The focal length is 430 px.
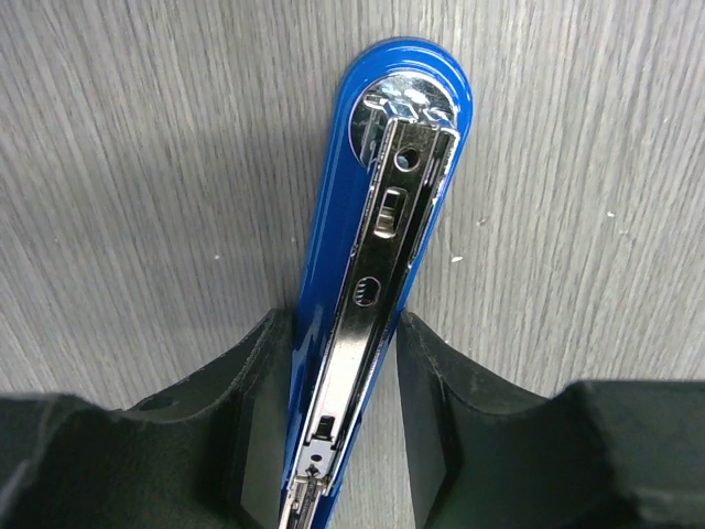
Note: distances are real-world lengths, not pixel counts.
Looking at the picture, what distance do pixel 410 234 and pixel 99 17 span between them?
0.095m

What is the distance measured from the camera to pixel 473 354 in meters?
0.162

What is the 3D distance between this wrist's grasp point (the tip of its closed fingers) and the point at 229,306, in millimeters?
40

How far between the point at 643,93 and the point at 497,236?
5.5 centimetres

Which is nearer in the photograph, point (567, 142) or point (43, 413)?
point (43, 413)

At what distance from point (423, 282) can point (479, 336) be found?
0.106 ft

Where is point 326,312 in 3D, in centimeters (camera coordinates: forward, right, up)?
(13.8, -0.9, -1.4)

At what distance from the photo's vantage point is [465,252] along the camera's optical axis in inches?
5.58

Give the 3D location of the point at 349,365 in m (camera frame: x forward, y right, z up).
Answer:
(0.129, -0.001, -0.029)

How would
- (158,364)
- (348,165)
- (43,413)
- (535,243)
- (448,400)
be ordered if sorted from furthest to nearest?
(158,364) → (535,243) → (348,165) → (448,400) → (43,413)

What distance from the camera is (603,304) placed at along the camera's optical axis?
0.153 m

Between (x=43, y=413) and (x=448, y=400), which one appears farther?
(x=448, y=400)

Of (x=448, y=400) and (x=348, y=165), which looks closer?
(x=448, y=400)

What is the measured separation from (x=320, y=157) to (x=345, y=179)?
0.044ft

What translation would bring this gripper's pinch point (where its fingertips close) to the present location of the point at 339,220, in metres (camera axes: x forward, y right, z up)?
(-0.025, -0.001, 0.031)

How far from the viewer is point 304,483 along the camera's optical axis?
153 millimetres

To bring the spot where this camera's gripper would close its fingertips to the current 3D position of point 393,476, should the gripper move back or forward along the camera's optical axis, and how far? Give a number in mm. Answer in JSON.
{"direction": "forward", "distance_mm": 47}

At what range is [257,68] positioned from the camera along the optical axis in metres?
0.114

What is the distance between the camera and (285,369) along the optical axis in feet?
0.403

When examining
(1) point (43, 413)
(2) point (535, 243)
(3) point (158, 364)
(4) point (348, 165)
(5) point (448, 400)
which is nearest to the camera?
(1) point (43, 413)

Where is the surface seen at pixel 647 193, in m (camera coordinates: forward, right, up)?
(0.133, 0.091, 0.023)

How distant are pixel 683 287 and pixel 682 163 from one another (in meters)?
0.047

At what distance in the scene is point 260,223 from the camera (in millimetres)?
135

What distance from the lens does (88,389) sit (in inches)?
6.59

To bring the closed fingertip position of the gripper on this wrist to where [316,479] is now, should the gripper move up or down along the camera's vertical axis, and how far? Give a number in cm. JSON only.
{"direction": "down", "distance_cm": 5.7}

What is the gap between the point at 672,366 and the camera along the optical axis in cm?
16.7

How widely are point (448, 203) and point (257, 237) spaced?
0.061m
